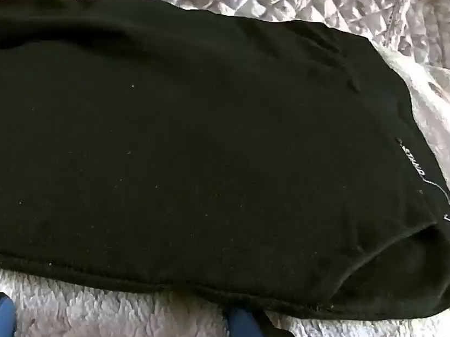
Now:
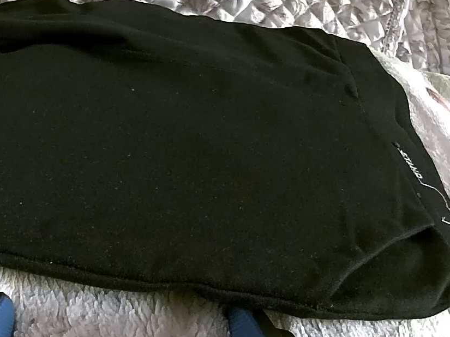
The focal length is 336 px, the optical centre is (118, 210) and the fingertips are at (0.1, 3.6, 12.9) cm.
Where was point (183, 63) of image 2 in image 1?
[183, 58]
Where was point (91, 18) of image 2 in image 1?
[91, 14]
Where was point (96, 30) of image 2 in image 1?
[95, 25]
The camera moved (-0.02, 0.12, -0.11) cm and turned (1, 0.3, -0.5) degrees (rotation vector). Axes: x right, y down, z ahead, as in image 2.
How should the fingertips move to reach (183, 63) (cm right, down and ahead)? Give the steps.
Same point in image 1: (183, 58)
Lens distortion: too large to triangulate
Depth by eye ≈ 22.6 cm
Right of the camera ≈ 4.8 cm
Down from the camera ≈ -10.8 cm
Offset = (right, down, depth) - fingertips = (4.8, -10.8, 22.6) - (0.1, 3.6, 12.9) = (4.7, -14.4, 9.7) cm
Would closing now pinch that exact spot? no
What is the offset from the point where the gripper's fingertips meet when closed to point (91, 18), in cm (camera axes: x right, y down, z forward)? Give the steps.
Same point in image 1: (91, 14)
Lens distortion: too large to triangulate
Depth by eye ≈ 27.3 cm
Right of the camera ≈ -2.4 cm
Down from the camera ≈ -17.7 cm
Offset = (right, down, depth) - fingertips = (-2.4, -17.7, 27.3) - (0.1, 3.6, 12.9) = (-2.5, -21.3, 14.4) cm
Would closing now pinch that exact spot? no
